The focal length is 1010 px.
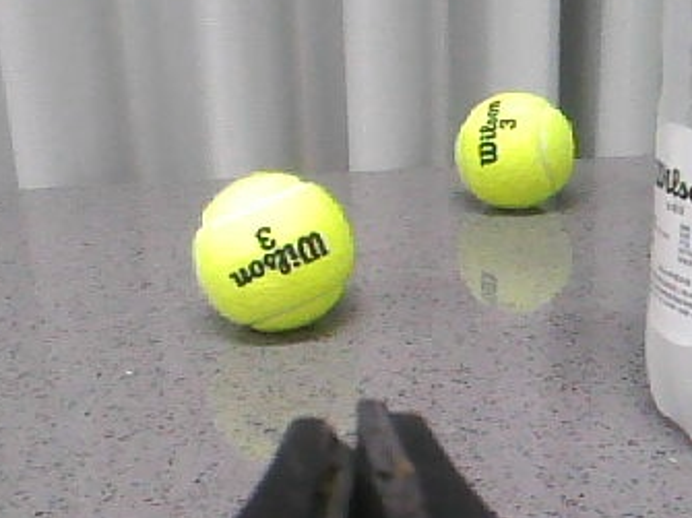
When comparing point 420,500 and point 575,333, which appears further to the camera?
point 575,333

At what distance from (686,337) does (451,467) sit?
0.769ft

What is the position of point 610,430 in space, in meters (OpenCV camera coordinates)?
(0.090, 0.058, 0.344)

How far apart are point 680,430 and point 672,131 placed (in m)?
0.104

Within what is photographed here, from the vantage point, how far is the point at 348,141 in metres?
0.728

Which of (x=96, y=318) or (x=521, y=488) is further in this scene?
(x=96, y=318)

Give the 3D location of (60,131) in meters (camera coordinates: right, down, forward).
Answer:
(-0.199, -0.089, 0.708)

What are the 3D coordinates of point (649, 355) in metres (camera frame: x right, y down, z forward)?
(0.102, 0.033, 0.342)

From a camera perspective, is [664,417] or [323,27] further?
[323,27]

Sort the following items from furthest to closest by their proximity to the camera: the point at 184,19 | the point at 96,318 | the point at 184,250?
the point at 184,19
the point at 184,250
the point at 96,318

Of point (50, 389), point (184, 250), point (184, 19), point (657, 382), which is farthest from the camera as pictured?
point (184, 19)

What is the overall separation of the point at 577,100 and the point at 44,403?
0.469 m

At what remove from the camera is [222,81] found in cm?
69.4

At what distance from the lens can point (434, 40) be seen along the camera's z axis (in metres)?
0.714

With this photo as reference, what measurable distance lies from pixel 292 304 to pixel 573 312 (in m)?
0.125

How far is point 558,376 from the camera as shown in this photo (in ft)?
1.264

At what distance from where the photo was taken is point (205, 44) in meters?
0.688

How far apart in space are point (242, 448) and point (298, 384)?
0.164 feet

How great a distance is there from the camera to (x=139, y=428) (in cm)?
36.4

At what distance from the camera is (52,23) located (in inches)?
26.99

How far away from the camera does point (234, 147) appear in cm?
71.2

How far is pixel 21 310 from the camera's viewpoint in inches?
19.04

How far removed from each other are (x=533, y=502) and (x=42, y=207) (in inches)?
17.99
